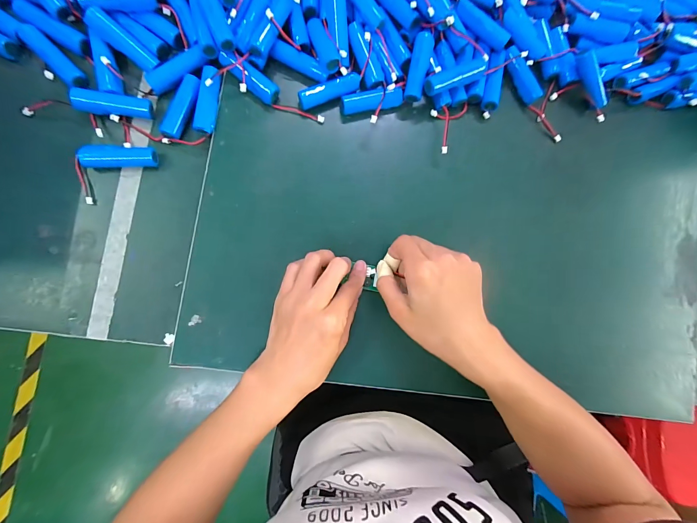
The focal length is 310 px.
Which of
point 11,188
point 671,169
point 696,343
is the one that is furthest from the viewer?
point 671,169

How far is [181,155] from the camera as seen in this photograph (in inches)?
13.02

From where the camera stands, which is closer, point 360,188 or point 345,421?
point 360,188

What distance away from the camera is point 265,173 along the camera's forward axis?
0.329 metres

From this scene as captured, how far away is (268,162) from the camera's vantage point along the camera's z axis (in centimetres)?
33.0

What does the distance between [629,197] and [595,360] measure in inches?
9.38

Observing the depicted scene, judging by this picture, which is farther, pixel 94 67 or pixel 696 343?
pixel 696 343

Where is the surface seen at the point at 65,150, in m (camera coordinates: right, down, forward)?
(-0.288, -0.114, 0.314)

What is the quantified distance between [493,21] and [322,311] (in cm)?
35.6

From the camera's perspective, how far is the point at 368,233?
1.123 feet

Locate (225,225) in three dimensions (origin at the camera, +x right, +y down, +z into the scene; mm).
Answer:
(-129, -38, 322)

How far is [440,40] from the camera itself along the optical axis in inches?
13.32

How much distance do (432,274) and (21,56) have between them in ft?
1.506

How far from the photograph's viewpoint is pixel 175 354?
12.26 inches

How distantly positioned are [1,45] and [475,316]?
1.693 ft

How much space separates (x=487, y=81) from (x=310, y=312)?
32.2cm

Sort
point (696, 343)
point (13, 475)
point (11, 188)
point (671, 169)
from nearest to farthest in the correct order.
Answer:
point (11, 188) < point (696, 343) < point (671, 169) < point (13, 475)

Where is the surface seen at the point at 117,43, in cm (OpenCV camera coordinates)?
(-23.2, -21.8, 30.9)

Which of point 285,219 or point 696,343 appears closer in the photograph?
point 285,219

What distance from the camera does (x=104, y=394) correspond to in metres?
0.993

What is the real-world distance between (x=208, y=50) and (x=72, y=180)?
19.0cm

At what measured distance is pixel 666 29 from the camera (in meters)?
0.356

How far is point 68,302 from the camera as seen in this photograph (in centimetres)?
30.6
